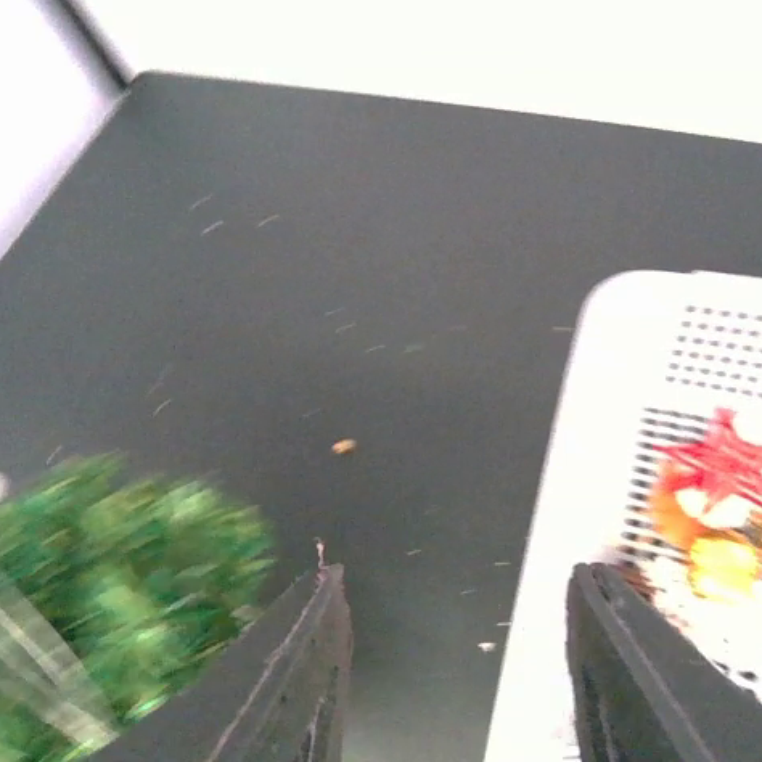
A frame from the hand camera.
distance gripper fingertips→the thin red star-like ornament @ (724,465)? Use cm. Format: JSON
Answer:
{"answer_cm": 36.4}
